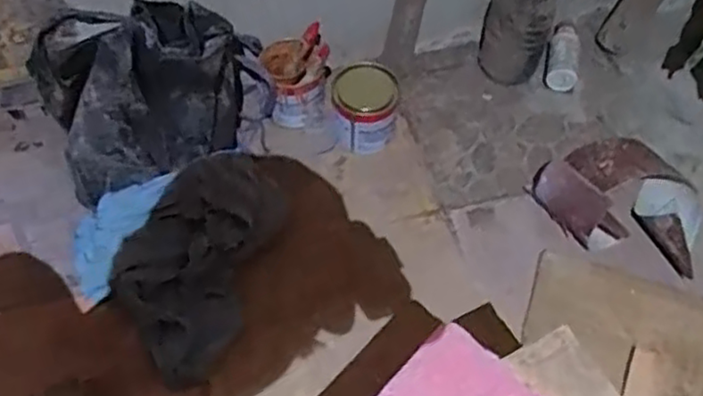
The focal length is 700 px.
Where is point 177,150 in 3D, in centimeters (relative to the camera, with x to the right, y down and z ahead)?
(-25.6, -7.0, 103.2)

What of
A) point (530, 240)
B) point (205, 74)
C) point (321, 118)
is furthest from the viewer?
point (321, 118)

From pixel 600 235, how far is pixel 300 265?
0.451m

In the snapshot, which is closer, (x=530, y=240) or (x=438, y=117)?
(x=530, y=240)

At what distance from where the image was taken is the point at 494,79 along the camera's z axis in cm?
122.7

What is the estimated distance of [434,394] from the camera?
512 millimetres

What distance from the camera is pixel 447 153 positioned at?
116.5cm

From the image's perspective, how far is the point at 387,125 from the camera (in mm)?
1164

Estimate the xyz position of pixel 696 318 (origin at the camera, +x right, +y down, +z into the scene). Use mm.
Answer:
(485, 170, 989)

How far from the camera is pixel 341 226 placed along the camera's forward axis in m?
1.074

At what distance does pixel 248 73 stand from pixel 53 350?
0.534 metres

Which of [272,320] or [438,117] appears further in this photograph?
[438,117]

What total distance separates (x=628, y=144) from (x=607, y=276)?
0.218m

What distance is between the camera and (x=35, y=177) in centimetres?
113.7

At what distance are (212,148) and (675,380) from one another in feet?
2.441

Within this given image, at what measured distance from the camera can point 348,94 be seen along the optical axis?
112.6cm

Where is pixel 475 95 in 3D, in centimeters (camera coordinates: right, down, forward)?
(21.5, -17.8, 122.1)

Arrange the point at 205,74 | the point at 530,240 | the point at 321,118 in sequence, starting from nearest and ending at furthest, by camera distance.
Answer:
the point at 205,74 → the point at 530,240 → the point at 321,118

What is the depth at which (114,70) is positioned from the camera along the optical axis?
88.5 centimetres

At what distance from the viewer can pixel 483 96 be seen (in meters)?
1.218

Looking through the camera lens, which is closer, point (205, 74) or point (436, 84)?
point (205, 74)

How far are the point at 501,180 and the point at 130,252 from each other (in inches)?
23.06

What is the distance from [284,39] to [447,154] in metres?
0.335
